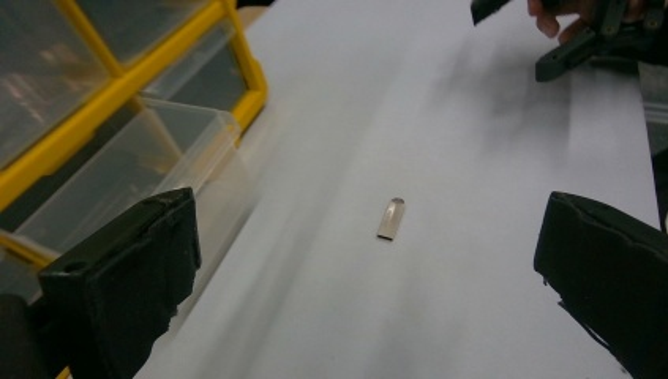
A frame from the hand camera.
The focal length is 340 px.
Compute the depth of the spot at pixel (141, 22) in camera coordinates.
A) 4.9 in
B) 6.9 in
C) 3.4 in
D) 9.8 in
D
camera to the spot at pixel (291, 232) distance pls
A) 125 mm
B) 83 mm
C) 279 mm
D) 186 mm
C
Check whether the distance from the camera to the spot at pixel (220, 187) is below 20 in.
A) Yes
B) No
A
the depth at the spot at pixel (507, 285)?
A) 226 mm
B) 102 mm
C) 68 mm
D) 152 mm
A
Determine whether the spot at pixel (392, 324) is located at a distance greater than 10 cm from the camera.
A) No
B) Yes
B
